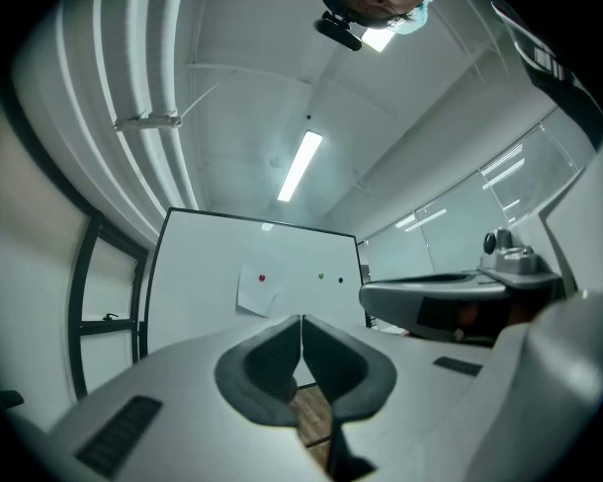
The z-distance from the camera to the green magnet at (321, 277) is 81 cm.
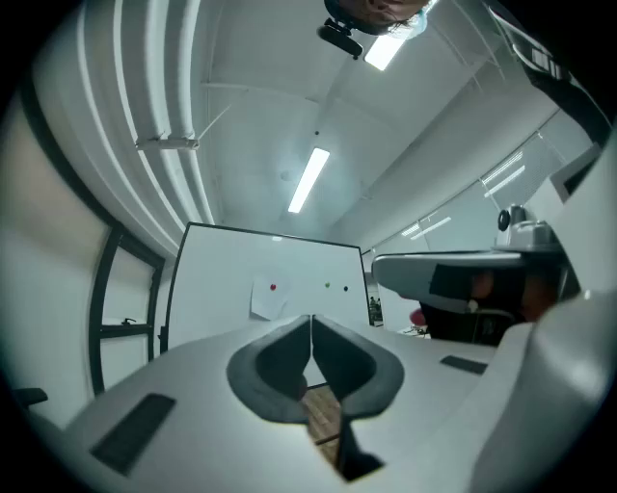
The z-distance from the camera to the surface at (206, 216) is 109 cm.
